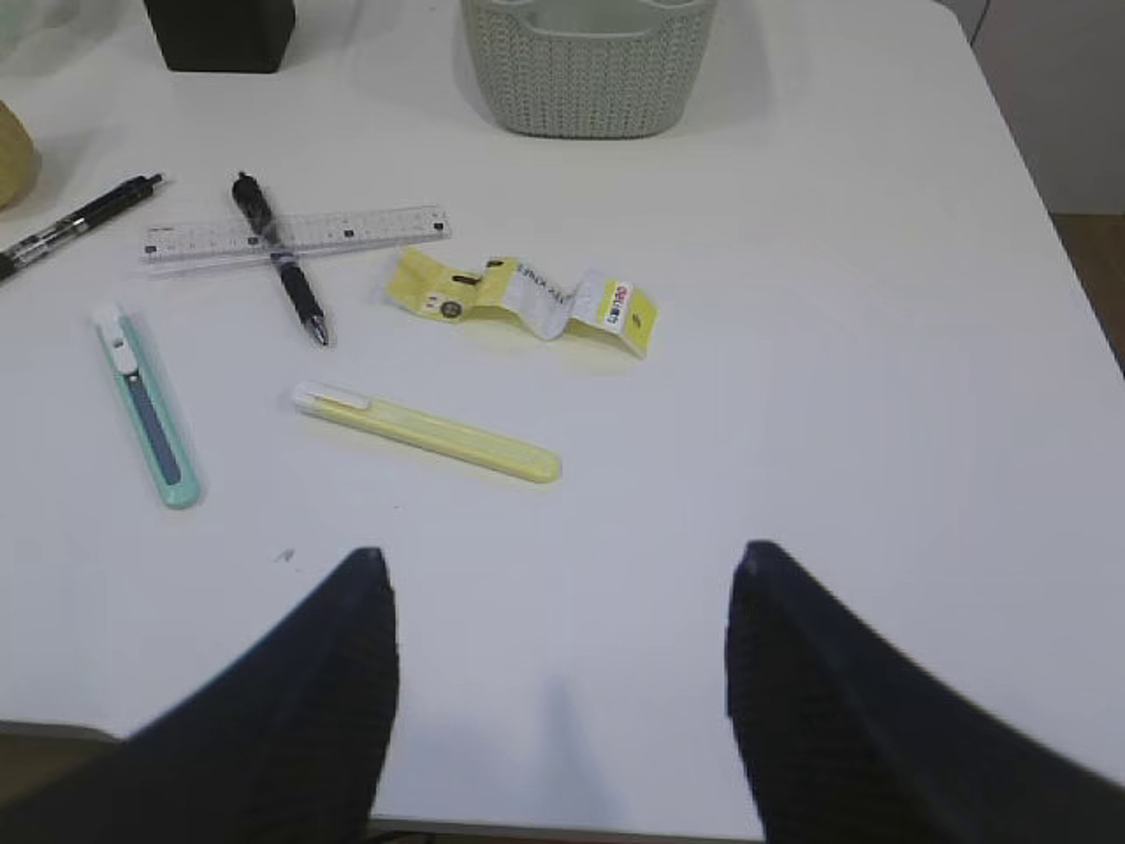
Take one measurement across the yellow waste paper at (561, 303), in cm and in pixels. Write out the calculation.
Physical span ≈ 13.9 cm
Opposite edges: (395, 274), (654, 320)
Apparent span = sqrt((654 - 395)^2 + (320 - 274)^2) = 263 px
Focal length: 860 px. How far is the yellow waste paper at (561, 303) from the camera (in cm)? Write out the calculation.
Distance from the camera = focal length * physical span / apparent span = 860 * 13.9 / 263 = 45.5 cm
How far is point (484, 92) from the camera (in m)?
0.534
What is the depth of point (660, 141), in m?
0.546
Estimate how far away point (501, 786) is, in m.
0.308
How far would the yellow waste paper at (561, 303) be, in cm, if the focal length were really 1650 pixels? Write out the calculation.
Distance from the camera = focal length * physical span / apparent span = 1650 * 13.9 / 263 = 87.2 cm
